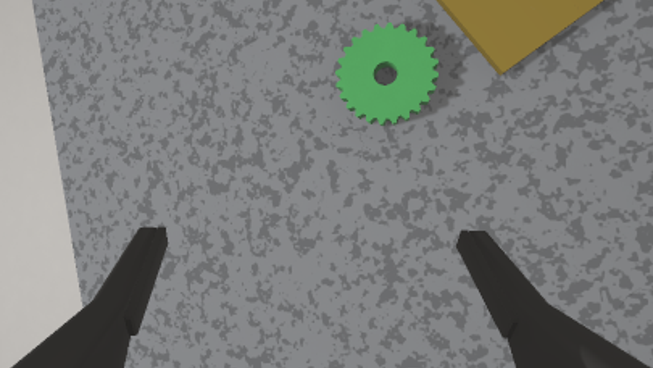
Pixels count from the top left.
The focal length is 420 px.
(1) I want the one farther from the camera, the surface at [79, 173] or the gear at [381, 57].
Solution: the surface at [79, 173]
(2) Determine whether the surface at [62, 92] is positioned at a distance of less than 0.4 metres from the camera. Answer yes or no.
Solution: yes
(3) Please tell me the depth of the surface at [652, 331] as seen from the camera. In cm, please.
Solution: about 23.7 centimetres
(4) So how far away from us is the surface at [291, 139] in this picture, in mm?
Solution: about 268 millimetres
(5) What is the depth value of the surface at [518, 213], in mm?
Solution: about 246 millimetres
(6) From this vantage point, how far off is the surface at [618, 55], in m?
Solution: about 0.234 metres
